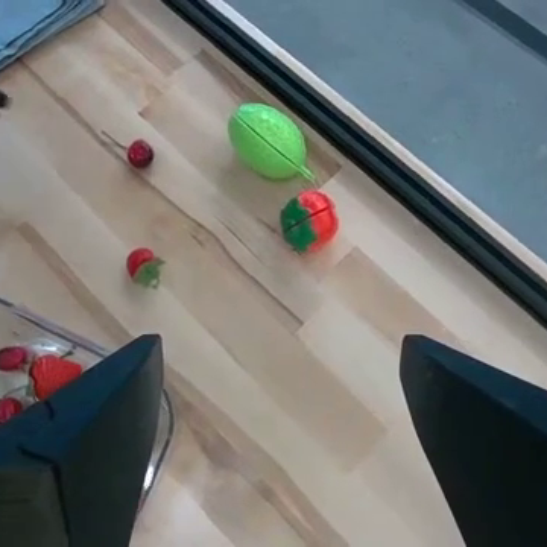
> Reading the picture like a line of English text, which of the red strawberry seen at [53, 371] or the green fruit seen at [262, 129] would you reach first?
A: the green fruit
B: the red strawberry
B
> Were the red berry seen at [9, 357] swapped with the green fruit seen at [262, 129], would the red berry move toward the right side of the frame?
A: no
B: yes
B
> Trimming the picture strip by strip from its top, does the green fruit seen at [262, 129] survive longer than the red berry?
A: no
B: yes
A
